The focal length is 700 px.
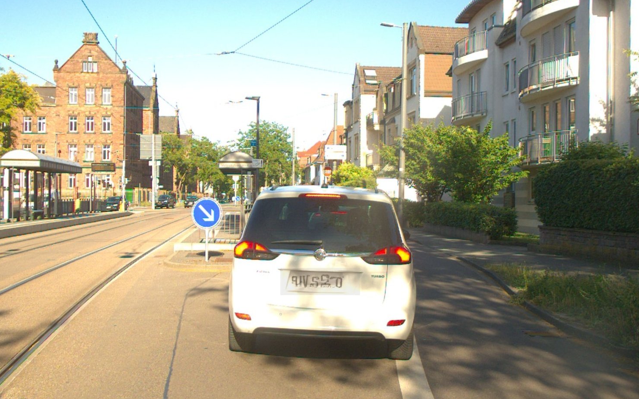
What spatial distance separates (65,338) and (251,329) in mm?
2461

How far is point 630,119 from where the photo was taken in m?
24.2

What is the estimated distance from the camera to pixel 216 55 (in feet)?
69.6

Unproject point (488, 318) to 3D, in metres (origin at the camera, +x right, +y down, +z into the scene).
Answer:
(2.30, 1.55, 9.64)

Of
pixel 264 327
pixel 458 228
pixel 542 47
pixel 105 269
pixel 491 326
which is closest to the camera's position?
pixel 264 327

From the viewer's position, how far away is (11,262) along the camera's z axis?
15.6 m

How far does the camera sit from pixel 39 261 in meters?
16.1

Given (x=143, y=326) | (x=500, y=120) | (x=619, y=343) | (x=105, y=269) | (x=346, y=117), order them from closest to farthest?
(x=619, y=343), (x=143, y=326), (x=105, y=269), (x=500, y=120), (x=346, y=117)

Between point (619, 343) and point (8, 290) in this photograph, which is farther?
point (8, 290)

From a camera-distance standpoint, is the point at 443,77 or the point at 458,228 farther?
the point at 443,77

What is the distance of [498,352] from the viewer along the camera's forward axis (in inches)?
291

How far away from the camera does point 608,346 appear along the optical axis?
7.86 meters

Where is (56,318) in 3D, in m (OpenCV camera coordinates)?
(-3.30, 1.43, 8.64)

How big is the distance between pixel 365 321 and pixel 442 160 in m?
25.4

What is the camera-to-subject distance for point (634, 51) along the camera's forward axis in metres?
21.5

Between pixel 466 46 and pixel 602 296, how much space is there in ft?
98.7

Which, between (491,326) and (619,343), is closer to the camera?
(619,343)

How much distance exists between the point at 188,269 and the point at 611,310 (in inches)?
334

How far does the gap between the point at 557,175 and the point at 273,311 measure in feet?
45.4

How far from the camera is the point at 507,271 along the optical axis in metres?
14.2

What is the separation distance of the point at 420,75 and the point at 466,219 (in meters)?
26.2

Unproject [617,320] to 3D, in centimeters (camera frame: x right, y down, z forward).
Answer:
(331, 128, 793)

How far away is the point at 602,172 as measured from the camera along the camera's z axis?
1631 cm
